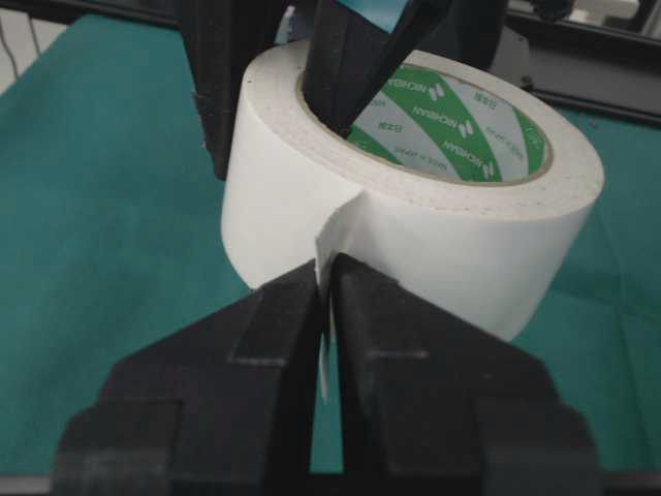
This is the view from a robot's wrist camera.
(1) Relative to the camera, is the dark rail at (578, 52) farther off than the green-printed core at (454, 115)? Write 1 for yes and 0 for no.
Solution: 1
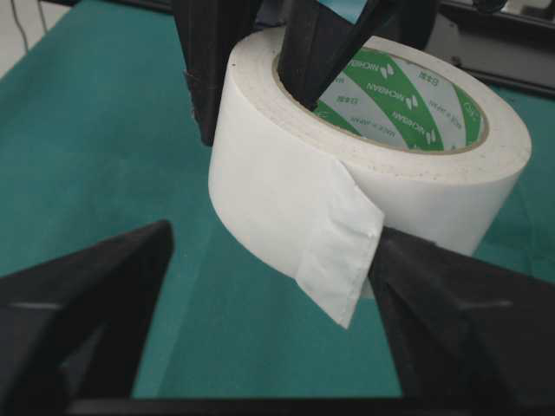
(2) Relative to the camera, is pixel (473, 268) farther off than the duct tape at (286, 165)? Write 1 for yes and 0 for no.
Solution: 0
